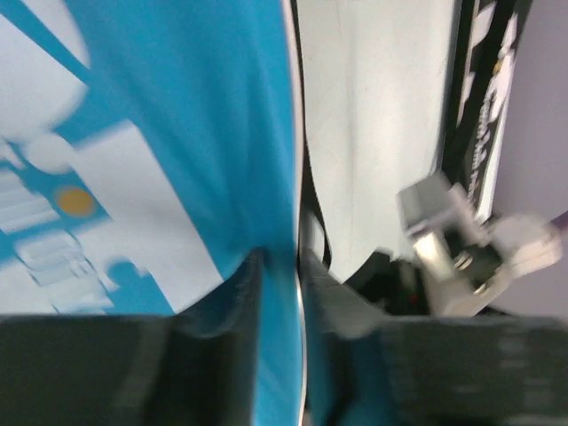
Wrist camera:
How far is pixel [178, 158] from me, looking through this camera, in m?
0.172 metres from the camera.
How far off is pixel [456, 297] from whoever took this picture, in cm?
Around 16.7 centimetres.
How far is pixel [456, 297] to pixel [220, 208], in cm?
They're about 12.6 centimetres apart.
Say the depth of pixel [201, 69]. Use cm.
About 15.4 centimetres from the camera.
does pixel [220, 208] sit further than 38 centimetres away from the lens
no
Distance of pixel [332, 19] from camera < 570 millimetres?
yes
